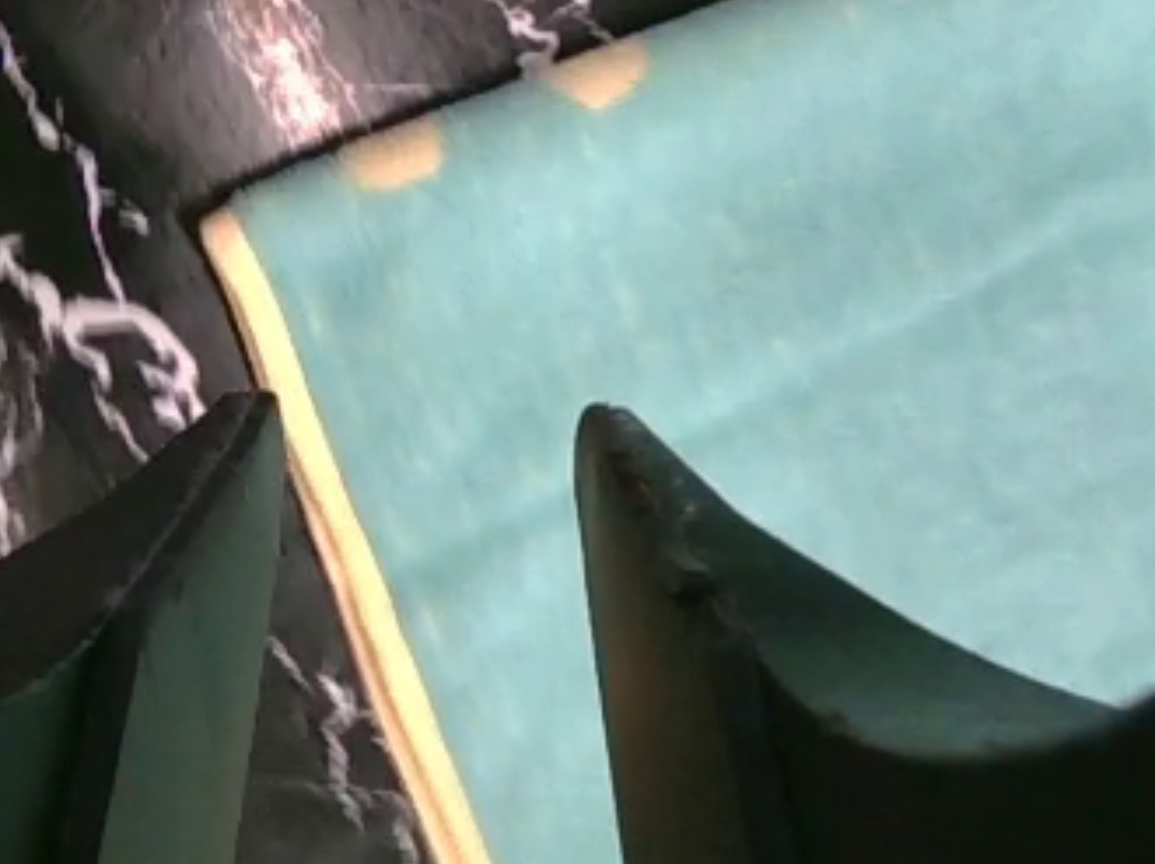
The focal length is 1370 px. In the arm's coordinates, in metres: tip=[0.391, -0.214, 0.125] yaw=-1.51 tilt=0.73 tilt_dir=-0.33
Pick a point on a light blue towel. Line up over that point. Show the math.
Light blue towel: pixel (925, 232)
Spot straight below the gripper: (240, 253)
Gap right in the image ≈ 0.149 m
Gap up in the image ≈ -0.003 m
Image right, in the arm's axes = (cos(yaw), sin(yaw)) = (cos(-1.51), sin(-1.51)) = (0.061, -0.998)
Image up, in the arm's axes = (-sin(yaw), cos(yaw)) = (0.998, 0.061)
Move = gap right · image right + gap up · image up = 0.149 · (0.061, -0.998) + (-0.003) · (0.998, 0.061) = (0.006, -0.149) m
New position = tip + move = (0.391, -0.214) + (0.006, -0.149) = (0.397, -0.363) m
Distance to move = √(0.006² + (-0.149)²) = 0.149 m
Lined up already (within 0.02 m)? 0.149 ≥ 0.02, so no
